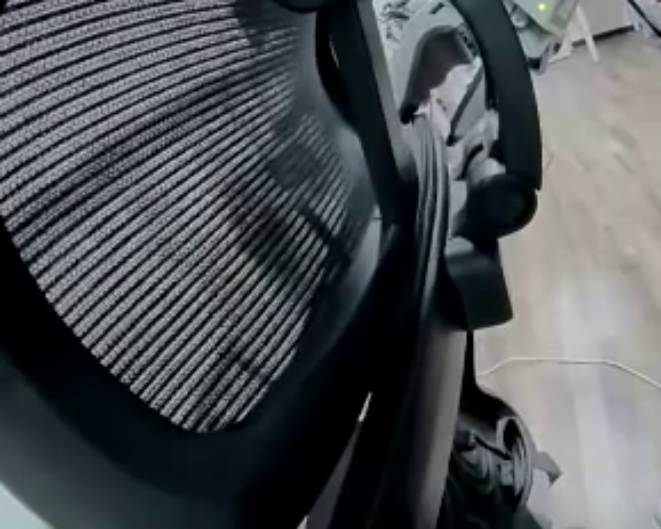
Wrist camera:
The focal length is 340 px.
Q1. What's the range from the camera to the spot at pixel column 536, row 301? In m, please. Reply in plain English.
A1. It's 1.26m away.

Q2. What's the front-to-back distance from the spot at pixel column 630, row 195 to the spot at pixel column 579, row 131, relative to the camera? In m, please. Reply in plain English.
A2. It's 0.66m deeper.

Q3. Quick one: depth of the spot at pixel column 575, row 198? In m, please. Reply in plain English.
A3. Roughly 1.58m.

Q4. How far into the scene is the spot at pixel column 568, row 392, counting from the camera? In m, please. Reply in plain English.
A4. 0.89m.

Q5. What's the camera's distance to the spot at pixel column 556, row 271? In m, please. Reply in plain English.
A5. Depth: 1.30m.

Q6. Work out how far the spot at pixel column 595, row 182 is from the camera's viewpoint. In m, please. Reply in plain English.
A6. 1.57m from the camera.

